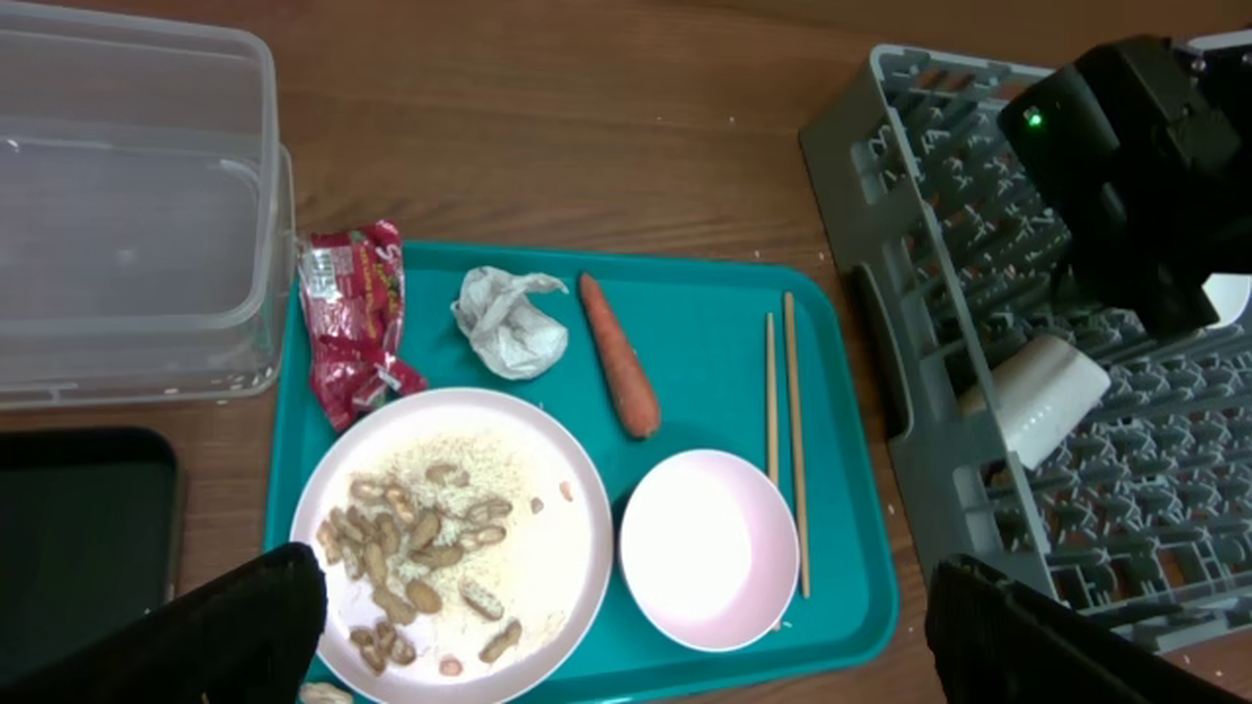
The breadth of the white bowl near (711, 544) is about 11.5 centimeters.
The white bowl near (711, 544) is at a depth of 43.1 centimeters.
